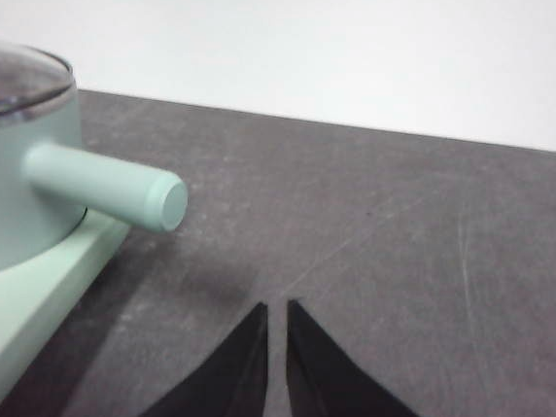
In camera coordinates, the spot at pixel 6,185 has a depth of 226 mm.
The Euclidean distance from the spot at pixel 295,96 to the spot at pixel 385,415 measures 675 mm.
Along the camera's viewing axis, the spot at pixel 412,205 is 491 mm out.
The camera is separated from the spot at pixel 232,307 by 318 mm.
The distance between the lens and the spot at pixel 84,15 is 684 mm.
